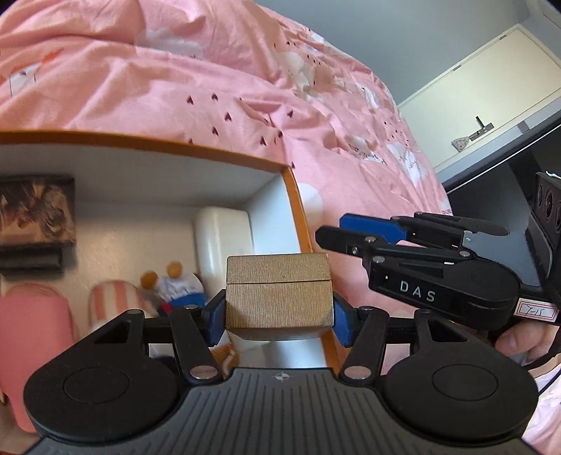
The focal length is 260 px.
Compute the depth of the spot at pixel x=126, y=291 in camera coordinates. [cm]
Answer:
approximately 17.0 centimeters
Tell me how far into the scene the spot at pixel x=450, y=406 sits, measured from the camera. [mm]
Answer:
approximately 41 millimeters
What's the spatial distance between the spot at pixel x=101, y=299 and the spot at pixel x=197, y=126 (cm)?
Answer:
approximately 21.1 centimeters
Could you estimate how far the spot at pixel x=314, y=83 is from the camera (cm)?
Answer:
approximately 59.8 centimeters
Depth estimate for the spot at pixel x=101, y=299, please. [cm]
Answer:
approximately 15.0 centimeters
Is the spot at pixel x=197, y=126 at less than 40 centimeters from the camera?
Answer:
yes
